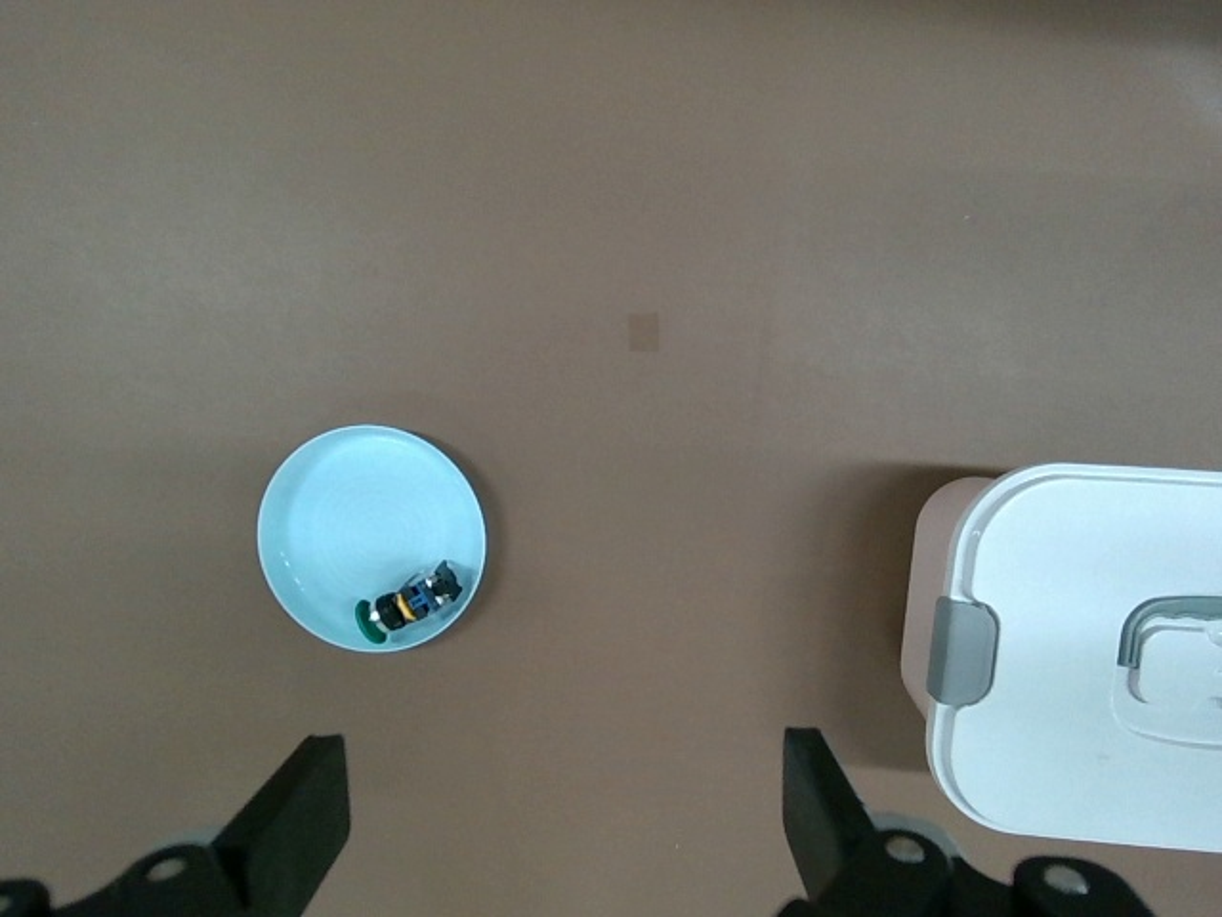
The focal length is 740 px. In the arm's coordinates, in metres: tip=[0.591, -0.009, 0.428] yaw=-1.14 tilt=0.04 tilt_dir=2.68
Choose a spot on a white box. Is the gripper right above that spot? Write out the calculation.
White box: pixel (1079, 575)
Spot straight below the gripper: (622, 481)
Offset right in the image ≈ 0.279 m
Offset up in the image ≈ -0.042 m
Image right, in the arm's axes = (cos(yaw), sin(yaw)) = (cos(-1.14), sin(-1.14)) = (0.418, -0.909)
Image up, in the arm's axes = (-sin(yaw), cos(yaw)) = (0.909, 0.418)
Move = offset right * image right + offset up * image up = 0.279 * (0.418, -0.909) + (-0.042) * (0.909, 0.418) = (0.078, -0.271) m
New position = tip + move = (0.591, -0.009) + (0.078, -0.271) = (0.669, -0.280) m
Distance to move = sqrt(0.078^2 + (-0.271)^2) = 0.282 m
Lined up (within 0.02 m)? 0.282 >= 0.02, so no
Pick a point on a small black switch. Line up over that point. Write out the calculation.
Small black switch: pixel (409, 604)
Spot straight below the gripper: (622, 481)
Offset right in the image ≈ -0.167 m
Offset up in the image ≈ -0.088 m
Image right, in the arm's axes = (cos(yaw), sin(yaw)) = (cos(-1.14), sin(-1.14)) = (0.418, -0.909)
Image up, in the arm's axes = (-sin(yaw), cos(yaw)) = (0.909, 0.418)
Move = offset right * image right + offset up * image up = -0.167 * (0.418, -0.909) + (-0.088) * (0.909, 0.418) = (-0.150, 0.115) m
New position = tip + move = (0.591, -0.009) + (-0.150, 0.115) = (0.441, 0.106) m
Distance to move = sqrt((-0.150)^2 + 0.115^2) = 0.189 m
Already lined up (within 0.02 m)? 0.189 >= 0.02, so no
